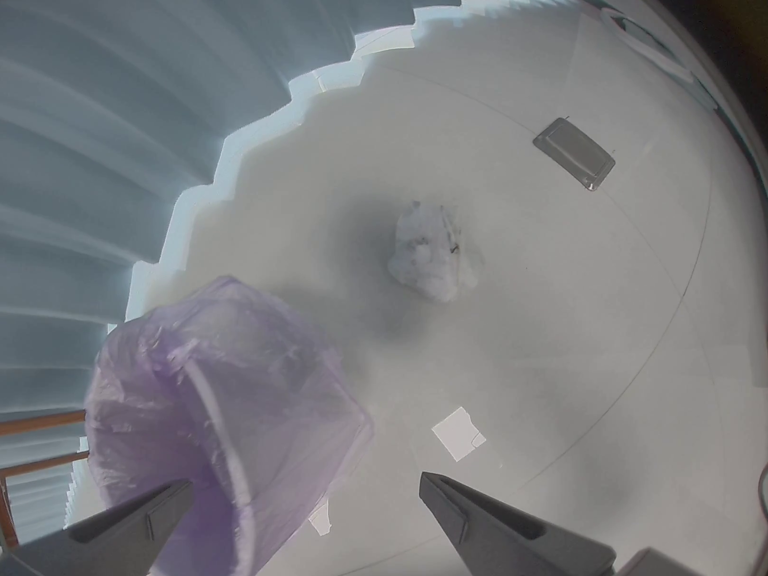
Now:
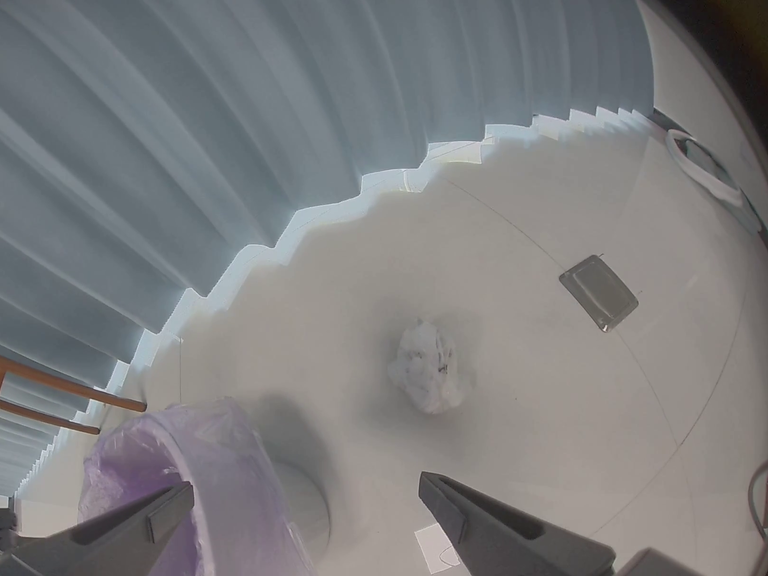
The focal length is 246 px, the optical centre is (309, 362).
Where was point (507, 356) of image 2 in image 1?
[505, 227]
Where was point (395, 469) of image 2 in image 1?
[427, 368]
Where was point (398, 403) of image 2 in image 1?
[409, 301]
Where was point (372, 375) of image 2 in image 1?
[372, 280]
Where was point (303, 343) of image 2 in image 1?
[284, 271]
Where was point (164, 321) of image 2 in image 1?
[124, 308]
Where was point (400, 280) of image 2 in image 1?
[370, 174]
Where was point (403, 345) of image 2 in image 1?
[400, 236]
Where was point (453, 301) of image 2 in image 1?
[433, 182]
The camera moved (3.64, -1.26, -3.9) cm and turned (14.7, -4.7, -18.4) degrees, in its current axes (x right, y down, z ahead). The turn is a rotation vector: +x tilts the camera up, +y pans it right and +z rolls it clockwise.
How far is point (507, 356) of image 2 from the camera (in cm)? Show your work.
In image 1: (505, 227)
Lens distortion: too large to triangulate
Estimated depth ~ 28.7 cm
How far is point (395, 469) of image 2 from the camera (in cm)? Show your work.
In image 1: (427, 368)
Lens distortion: too large to triangulate
Estimated depth ~ 30.3 cm
